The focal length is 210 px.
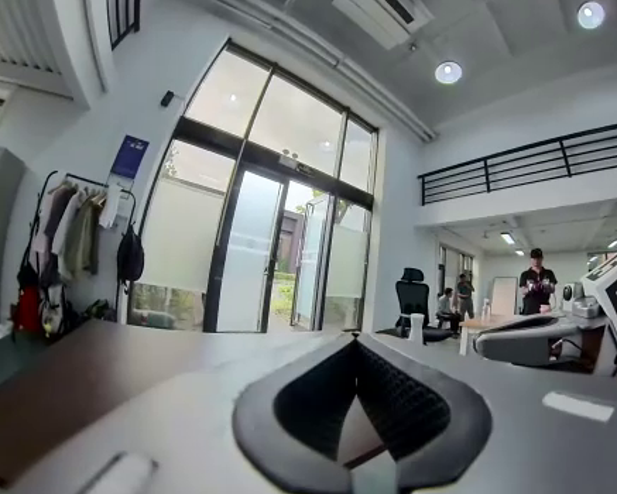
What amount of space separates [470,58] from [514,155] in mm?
2291

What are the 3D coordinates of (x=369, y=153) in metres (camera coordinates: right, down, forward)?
(1.227, -1.991, 4.110)

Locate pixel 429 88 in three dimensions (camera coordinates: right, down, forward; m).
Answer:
(2.644, -3.702, 3.633)

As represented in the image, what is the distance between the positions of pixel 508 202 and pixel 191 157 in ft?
15.903

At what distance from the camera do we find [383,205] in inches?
147.75

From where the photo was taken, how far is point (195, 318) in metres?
2.550

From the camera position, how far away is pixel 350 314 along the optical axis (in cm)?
369.0

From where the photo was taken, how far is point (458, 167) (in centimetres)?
351.1

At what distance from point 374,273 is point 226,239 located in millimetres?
2441

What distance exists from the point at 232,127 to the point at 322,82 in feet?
6.213

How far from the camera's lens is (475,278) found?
17.595 feet

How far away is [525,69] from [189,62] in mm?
5843

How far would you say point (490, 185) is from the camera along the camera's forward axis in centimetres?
293.6

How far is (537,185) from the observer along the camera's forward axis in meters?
2.127

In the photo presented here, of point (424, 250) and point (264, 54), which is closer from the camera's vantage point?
point (264, 54)

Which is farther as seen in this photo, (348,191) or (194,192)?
(348,191)

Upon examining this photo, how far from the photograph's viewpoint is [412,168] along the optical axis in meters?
4.268

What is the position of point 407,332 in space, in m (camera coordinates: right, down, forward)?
(1.041, 0.959, 2.089)

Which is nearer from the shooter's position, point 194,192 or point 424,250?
point 194,192

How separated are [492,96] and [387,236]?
12.399 feet

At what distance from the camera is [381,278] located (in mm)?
3647
